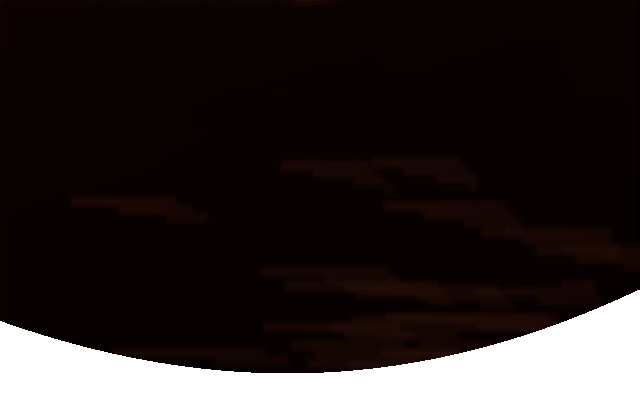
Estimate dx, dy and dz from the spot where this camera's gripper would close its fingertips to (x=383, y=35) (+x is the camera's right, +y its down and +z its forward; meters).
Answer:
(0.026, -0.040, -0.038)

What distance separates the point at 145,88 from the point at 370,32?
49 millimetres

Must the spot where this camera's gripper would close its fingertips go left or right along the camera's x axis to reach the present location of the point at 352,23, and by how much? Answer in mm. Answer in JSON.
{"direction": "right", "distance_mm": 20}

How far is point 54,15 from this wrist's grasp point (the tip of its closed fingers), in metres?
0.11

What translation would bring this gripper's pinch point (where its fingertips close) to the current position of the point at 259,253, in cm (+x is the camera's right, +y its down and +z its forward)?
(0.6, 0.2, -8.6)

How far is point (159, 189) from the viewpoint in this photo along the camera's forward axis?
0.187ft

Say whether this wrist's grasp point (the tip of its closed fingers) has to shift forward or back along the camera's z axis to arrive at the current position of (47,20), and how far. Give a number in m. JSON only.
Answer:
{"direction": "forward", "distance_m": 0.020}

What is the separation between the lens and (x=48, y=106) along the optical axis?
0.282 feet

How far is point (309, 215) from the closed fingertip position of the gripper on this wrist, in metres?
0.08

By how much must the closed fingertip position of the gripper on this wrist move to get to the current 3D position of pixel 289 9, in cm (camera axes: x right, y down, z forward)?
(0.3, -5.7, -1.1)

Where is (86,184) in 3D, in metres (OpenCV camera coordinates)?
(-0.033, -0.002, 0.061)

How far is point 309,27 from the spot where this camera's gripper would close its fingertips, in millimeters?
54

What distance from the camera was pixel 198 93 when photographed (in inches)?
3.19

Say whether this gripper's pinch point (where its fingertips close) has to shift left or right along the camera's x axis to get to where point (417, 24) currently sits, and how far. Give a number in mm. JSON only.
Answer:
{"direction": "right", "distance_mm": 34}

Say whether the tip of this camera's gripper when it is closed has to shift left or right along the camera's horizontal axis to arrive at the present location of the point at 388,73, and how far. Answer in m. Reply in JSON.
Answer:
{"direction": "right", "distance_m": 0.024}

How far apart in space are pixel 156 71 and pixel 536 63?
0.247 ft

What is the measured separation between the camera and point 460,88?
69 mm
